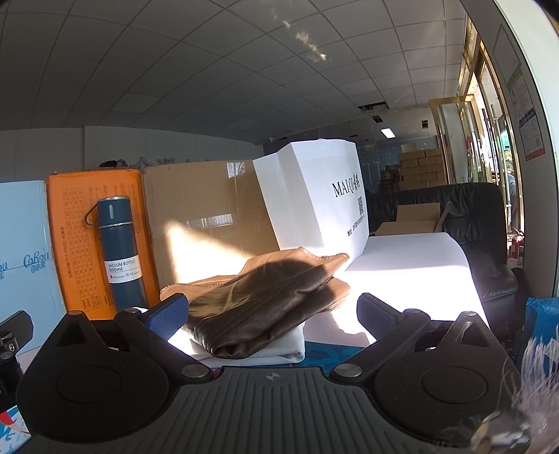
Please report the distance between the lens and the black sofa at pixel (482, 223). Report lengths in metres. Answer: 1.120 m
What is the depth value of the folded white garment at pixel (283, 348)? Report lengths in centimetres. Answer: 23.8 cm
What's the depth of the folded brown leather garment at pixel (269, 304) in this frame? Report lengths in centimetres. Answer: 26.1 cm
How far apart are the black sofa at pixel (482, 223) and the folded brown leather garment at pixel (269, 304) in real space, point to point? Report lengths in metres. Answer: 1.491 m
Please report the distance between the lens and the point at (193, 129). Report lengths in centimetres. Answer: 426.7 cm
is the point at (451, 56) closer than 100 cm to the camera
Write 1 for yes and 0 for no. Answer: 0
